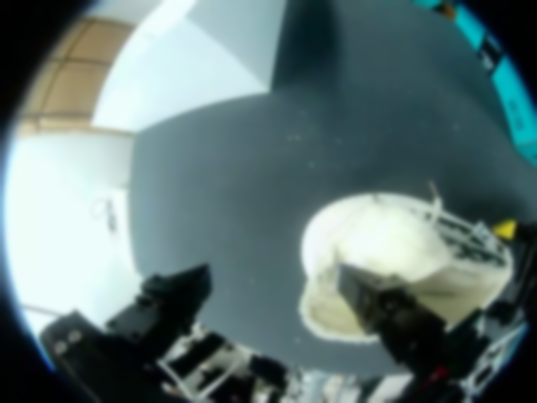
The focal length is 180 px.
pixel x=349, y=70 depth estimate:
14 centimetres
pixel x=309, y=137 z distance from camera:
17 centimetres
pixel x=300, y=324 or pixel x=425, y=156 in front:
Pixel x=425, y=156
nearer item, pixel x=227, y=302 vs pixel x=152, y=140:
Pixel x=227, y=302
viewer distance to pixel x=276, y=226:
19 centimetres
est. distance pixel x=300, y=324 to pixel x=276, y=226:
13 centimetres
